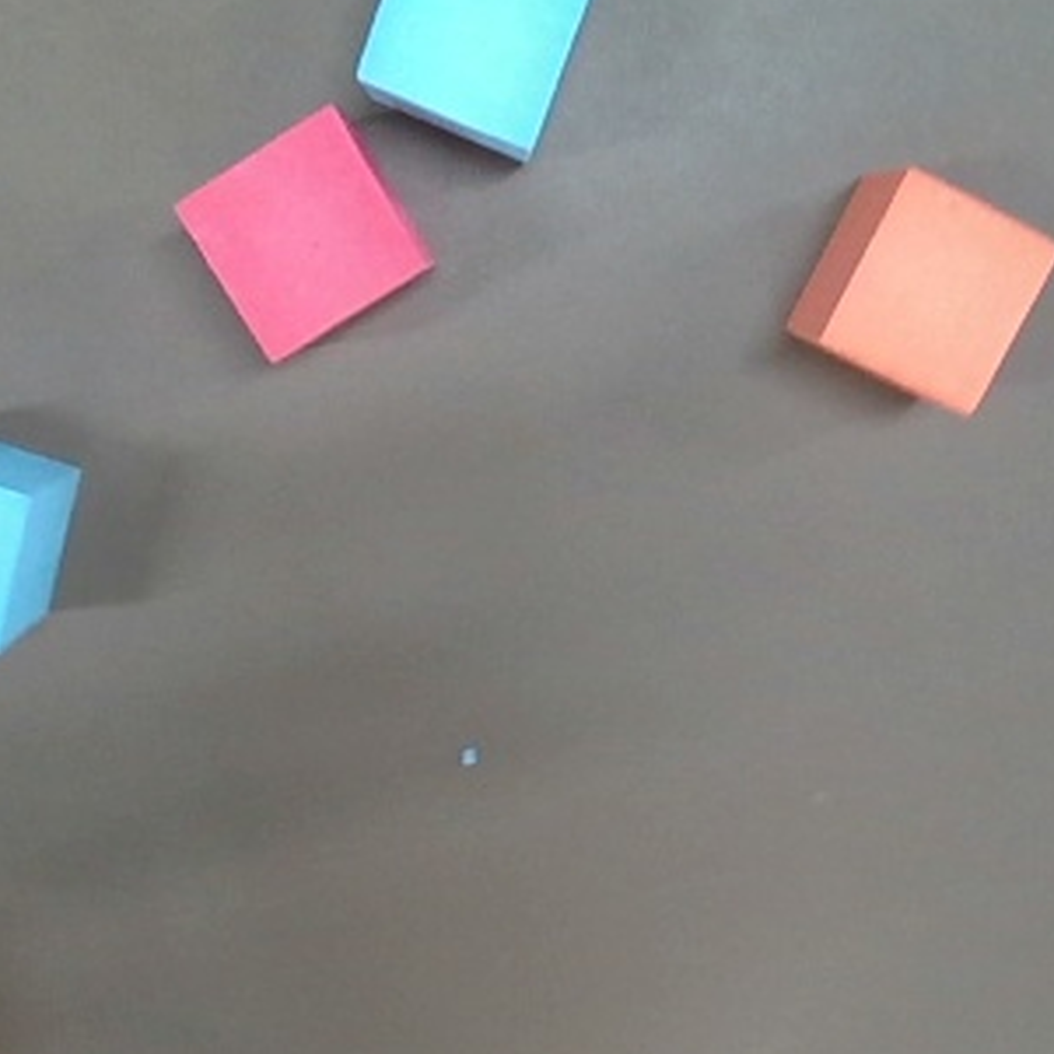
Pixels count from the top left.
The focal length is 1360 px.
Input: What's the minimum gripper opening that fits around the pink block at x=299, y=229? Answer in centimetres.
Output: about 6.3 centimetres
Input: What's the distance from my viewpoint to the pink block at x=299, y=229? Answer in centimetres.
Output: about 43.9 centimetres
